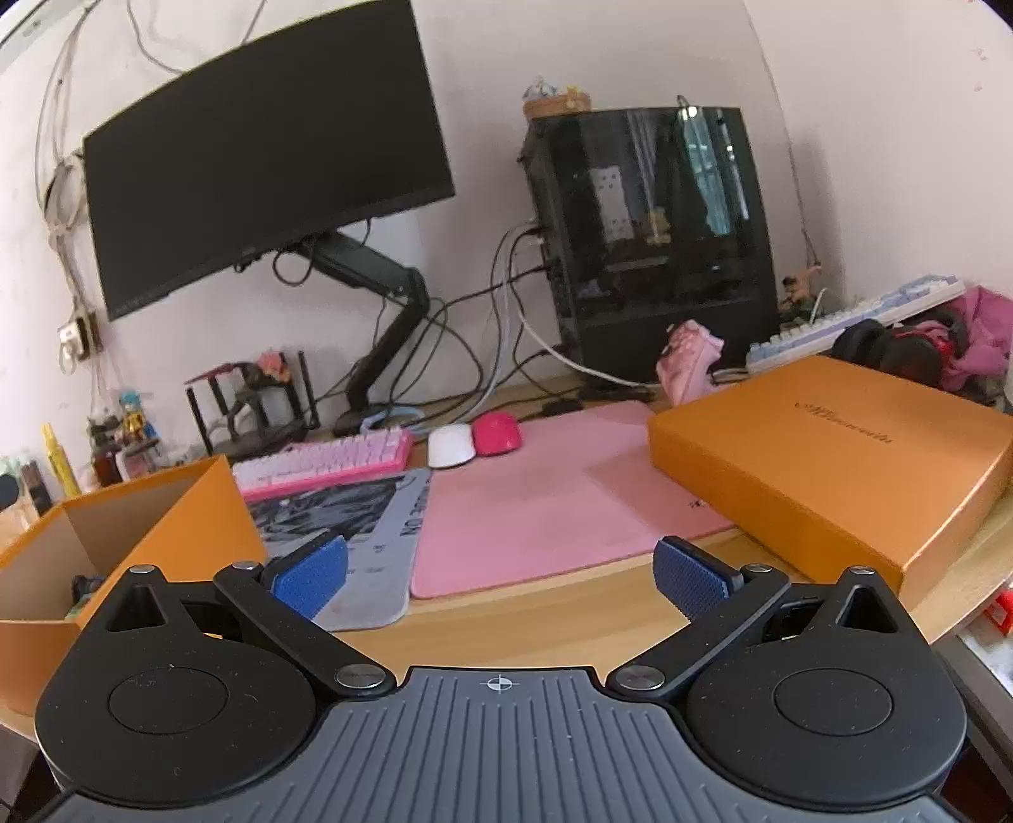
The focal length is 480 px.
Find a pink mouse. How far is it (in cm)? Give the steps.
Position in the image: (497, 432)
Endpoints: (473, 438), (518, 427)
Size in the image = sqrt((518 - 473)**2 + (438 - 427)**2) = 46 px
Physical size ~ 5.7 cm
Depth = focal length * physical size / size in the image = 480 * 5.7 / 46 = 59.5 cm
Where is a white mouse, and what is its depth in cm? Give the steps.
Position in the image: (451, 447)
Endpoints: (427, 450), (473, 441)
Size in the image = sqrt((473 - 427)**2 + (450 - 441)**2) = 47 px
Physical size ~ 5.8 cm
Depth = focal length * physical size / size in the image = 480 * 5.8 / 47 = 59.2 cm
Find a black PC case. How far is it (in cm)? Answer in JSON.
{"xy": [649, 207], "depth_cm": 63.9}
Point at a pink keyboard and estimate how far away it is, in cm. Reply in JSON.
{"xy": [308, 467], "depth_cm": 60.7}
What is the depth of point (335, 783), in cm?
3.7
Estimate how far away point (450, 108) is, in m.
0.724
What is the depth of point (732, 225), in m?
0.636
